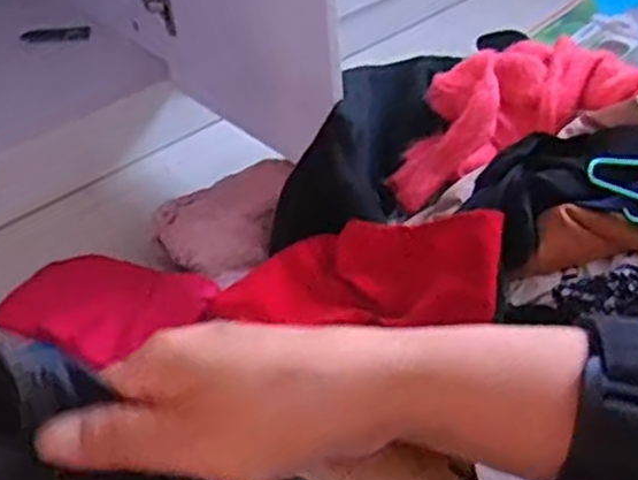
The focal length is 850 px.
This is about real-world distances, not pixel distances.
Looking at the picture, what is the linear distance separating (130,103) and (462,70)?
1.798 ft

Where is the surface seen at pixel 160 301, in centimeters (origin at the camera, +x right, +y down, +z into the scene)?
(-17.1, 6.7, 93.4)

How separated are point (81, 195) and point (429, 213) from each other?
0.642 m

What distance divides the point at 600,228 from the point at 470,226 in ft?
0.414

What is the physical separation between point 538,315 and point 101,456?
1.997 feet

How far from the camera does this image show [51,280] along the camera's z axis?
1005mm

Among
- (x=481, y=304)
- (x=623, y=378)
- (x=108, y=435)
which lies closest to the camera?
(x=623, y=378)

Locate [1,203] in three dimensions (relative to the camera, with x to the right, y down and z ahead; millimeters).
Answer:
(-505, -58, 1400)

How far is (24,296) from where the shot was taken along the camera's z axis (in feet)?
3.249

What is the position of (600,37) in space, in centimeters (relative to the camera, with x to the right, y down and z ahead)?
(48.8, -34.9, 144.8)

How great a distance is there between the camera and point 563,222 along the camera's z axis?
83.0cm

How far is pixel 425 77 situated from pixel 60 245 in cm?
65.6

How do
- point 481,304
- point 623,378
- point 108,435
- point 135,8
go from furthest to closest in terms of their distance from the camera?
point 135,8, point 481,304, point 108,435, point 623,378

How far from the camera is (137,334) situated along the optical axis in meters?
0.913

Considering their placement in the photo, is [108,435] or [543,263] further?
[543,263]

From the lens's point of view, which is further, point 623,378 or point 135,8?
point 135,8

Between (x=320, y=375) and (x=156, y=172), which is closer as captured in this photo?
(x=320, y=375)

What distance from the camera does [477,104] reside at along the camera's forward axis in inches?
39.85

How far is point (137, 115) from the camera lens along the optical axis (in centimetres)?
134.7

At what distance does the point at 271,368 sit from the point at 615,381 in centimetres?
10.6

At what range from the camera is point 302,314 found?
2.793ft

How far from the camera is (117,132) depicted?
1.366m

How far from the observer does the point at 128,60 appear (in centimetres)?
132.4
